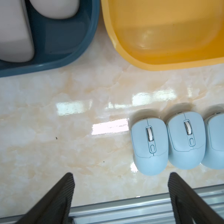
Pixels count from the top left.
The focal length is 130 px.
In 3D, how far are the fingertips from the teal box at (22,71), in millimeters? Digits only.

124

